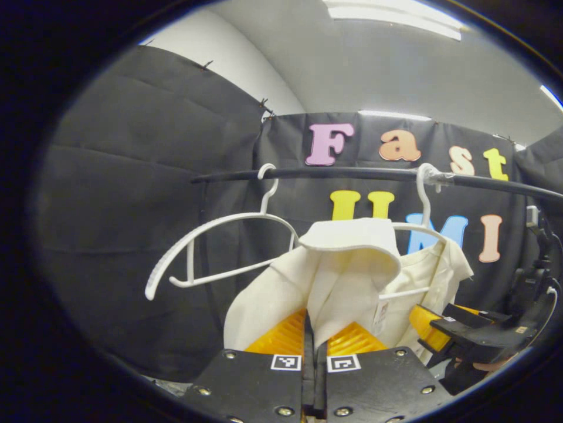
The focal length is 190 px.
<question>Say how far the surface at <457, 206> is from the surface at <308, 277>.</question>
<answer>107.5 centimetres</answer>
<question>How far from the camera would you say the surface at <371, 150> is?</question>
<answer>98.1 centimetres</answer>
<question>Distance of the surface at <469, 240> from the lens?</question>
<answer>60.4 centimetres</answer>
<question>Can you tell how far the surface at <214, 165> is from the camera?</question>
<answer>100.0 centimetres</answer>
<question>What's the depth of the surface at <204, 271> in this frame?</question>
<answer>46.1 centimetres</answer>
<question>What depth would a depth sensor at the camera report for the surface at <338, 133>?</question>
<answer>109.6 centimetres</answer>
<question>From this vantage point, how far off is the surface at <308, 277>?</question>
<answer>13.5 centimetres</answer>
